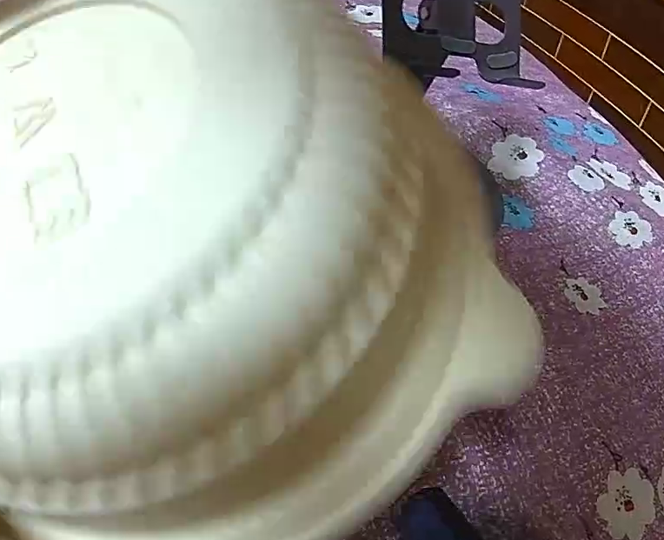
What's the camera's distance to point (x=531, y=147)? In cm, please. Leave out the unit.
24
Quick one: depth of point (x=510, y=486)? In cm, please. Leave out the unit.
13
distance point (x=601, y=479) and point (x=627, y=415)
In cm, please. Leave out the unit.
3
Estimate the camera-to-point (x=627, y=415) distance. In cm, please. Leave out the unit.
15
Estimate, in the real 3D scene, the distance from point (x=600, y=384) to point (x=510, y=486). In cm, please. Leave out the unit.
6
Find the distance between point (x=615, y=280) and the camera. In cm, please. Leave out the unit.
20
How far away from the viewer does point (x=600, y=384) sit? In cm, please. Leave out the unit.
16
